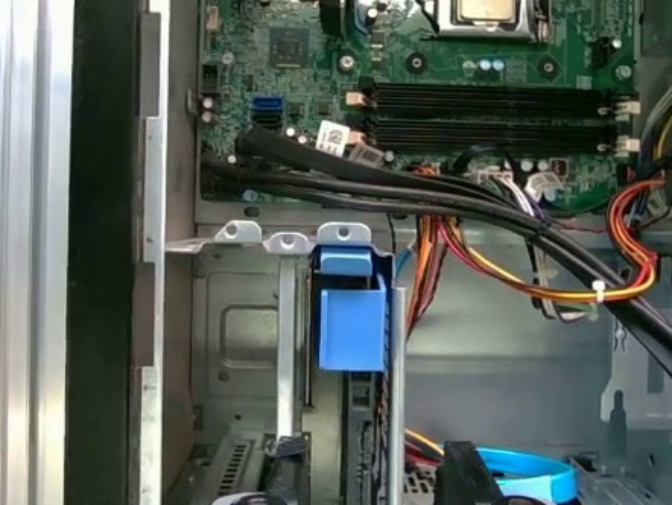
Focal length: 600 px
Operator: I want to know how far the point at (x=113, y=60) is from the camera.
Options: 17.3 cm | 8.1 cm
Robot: 17.3 cm
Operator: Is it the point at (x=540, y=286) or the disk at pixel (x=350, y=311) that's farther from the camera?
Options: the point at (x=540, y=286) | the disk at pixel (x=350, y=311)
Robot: the point at (x=540, y=286)
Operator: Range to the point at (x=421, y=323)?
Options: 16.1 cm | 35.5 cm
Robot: 35.5 cm
